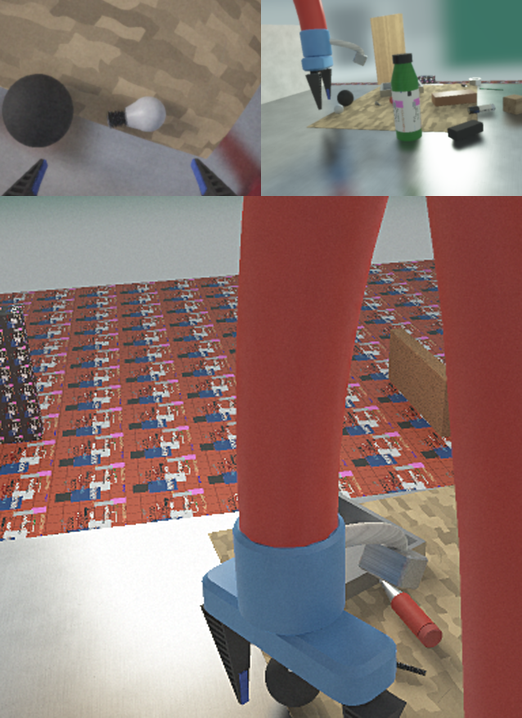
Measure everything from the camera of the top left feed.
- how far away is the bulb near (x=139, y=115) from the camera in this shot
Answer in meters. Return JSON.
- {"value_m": 0.102}
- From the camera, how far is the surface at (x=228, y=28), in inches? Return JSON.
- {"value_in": 4.0}
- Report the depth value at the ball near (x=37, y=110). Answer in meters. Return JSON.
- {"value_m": 0.073}
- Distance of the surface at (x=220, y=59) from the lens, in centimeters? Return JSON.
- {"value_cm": 11.2}
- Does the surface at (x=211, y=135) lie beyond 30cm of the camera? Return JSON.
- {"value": false}
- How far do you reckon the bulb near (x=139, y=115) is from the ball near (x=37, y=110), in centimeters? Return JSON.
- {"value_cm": 5.6}
